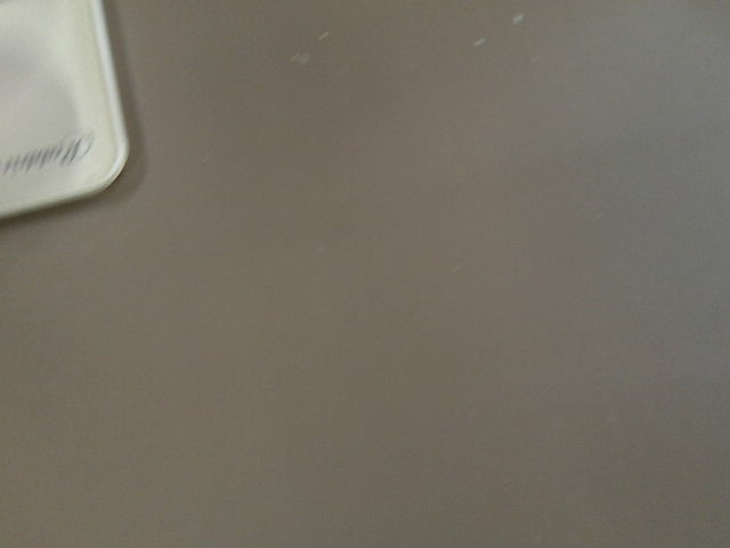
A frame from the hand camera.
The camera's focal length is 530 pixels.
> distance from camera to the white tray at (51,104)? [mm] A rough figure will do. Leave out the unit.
412
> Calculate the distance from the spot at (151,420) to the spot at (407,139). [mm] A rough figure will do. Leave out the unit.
259
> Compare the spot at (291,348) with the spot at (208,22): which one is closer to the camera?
spot at (291,348)
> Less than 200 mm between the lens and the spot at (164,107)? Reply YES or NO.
NO.
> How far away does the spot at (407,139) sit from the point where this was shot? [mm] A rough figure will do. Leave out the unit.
378
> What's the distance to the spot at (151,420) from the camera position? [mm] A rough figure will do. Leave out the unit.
350
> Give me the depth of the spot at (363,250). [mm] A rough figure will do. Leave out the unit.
363
